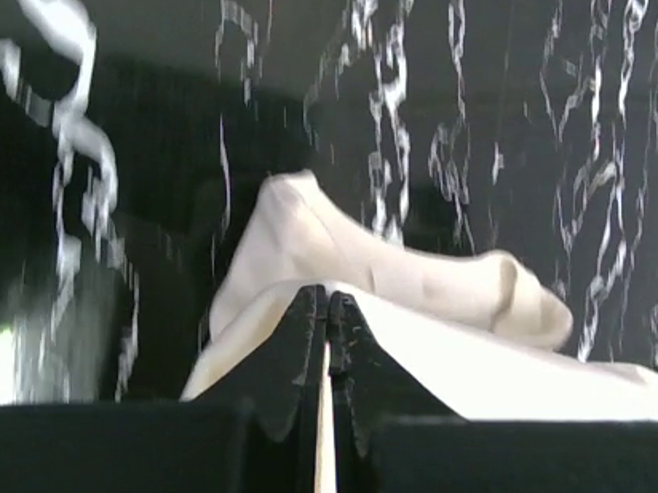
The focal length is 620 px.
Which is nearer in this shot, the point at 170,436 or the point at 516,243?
the point at 170,436

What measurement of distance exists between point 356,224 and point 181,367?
0.092m

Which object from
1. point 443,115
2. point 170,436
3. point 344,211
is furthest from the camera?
point 443,115

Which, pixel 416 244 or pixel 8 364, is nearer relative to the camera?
pixel 8 364

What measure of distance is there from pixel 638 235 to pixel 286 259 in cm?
30.8

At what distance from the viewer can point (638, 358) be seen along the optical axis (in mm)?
461

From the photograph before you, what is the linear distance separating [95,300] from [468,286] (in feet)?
0.507

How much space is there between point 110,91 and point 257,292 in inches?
3.33

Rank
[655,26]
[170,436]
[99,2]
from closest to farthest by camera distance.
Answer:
[170,436], [99,2], [655,26]

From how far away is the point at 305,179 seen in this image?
0.759 feet

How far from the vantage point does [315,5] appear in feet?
0.759

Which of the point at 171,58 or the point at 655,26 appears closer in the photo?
the point at 171,58

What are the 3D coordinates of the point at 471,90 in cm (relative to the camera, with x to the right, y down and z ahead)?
(6.9, -7.5, 29.5)

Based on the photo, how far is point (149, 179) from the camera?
20.3cm

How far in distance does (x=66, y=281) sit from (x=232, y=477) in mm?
171

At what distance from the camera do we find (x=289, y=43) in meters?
0.228

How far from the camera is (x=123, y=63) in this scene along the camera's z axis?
0.627ft

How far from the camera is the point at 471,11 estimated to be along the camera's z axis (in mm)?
287

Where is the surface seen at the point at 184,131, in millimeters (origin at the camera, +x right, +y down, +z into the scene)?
(-48, -38, 207)

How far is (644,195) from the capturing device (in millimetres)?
428

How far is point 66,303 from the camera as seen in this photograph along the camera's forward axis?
19.2 centimetres

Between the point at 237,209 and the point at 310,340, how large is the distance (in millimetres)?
125

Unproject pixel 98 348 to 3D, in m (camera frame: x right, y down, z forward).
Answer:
(-0.074, 0.033, 0.201)
